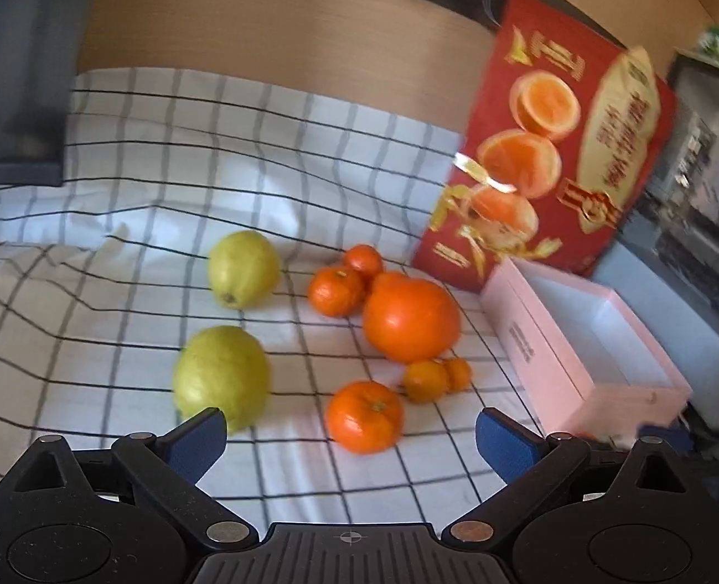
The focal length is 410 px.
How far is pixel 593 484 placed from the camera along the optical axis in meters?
0.078

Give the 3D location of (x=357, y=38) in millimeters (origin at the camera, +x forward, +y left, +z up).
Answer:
(373, 1, 263)

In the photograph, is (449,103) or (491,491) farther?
(449,103)

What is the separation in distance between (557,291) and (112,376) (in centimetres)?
47.0

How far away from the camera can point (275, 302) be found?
35.7 centimetres

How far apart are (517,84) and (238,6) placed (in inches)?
11.22

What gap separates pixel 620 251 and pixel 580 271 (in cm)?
8.8

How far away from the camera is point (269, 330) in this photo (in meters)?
0.325

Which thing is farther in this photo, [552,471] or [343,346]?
[343,346]

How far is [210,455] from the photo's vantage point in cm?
11.9

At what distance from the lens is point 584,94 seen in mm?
359

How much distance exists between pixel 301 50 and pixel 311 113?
7.1cm

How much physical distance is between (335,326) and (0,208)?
1.172 ft

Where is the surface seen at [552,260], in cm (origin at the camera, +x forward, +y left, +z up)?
(45.4, -22.8, 4.0)

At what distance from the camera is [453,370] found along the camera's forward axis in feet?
1.043

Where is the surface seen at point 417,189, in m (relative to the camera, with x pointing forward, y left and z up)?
(0.490, -0.070, 0.124)

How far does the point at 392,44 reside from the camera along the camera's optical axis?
385mm

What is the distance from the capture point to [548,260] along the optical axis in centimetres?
45.3

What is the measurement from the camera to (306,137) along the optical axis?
0.421 metres

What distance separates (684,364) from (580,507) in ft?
1.569

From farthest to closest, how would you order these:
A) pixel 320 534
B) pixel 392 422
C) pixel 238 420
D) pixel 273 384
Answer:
pixel 273 384 → pixel 392 422 → pixel 238 420 → pixel 320 534

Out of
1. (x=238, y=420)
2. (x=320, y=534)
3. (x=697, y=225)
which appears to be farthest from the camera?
(x=697, y=225)

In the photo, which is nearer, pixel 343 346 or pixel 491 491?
pixel 491 491
